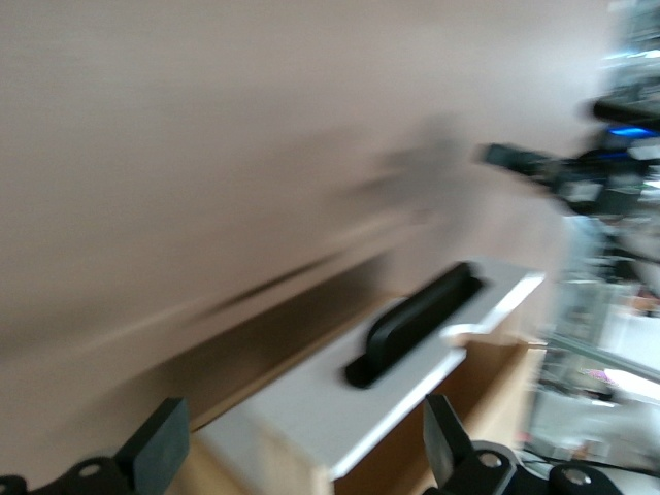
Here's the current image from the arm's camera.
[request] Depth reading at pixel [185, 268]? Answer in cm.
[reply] Roughly 33.2cm
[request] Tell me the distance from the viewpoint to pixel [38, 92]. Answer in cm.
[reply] Roughly 23.0cm
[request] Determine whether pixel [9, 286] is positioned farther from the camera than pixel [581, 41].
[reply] No
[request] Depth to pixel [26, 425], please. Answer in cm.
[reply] Roughly 27.0cm
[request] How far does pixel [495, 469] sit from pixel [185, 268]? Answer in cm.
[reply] Roughly 28.8cm
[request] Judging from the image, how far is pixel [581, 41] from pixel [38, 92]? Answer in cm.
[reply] Roughly 128.9cm
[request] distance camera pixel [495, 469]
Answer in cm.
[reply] Roughly 9.9cm
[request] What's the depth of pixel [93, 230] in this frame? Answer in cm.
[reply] Roughly 27.1cm
